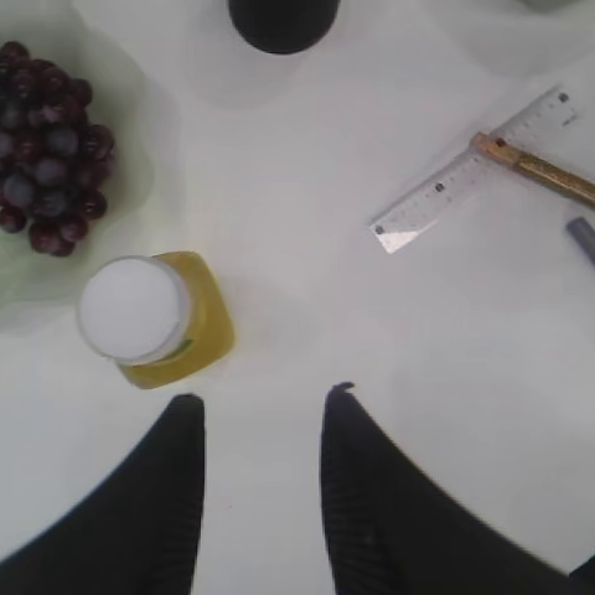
If the image were mirrored left-to-right, which side would the grape near (x=60, y=139) be on relative to the bottle near (x=278, y=25), left or right? right
Printed on a clear overhead transparency and flipped over, which side of the grape near (x=60, y=139) would the bottle near (x=278, y=25) show up on, right or left? left
